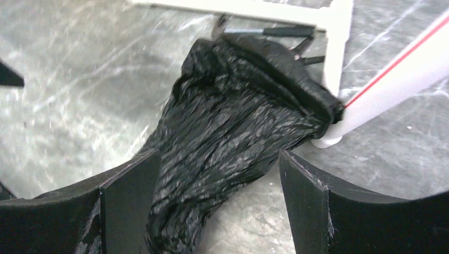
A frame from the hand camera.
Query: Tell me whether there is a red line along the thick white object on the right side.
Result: Yes, a red line runs along it.
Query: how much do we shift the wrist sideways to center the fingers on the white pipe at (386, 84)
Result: 10.8 centimetres right.
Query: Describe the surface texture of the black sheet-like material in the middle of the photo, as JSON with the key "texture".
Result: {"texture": "wrinkled"}
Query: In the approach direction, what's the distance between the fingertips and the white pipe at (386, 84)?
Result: Approximately 3.4 centimetres.
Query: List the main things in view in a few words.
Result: Crinkled black material, white bars, grey floor, black gripper fingers
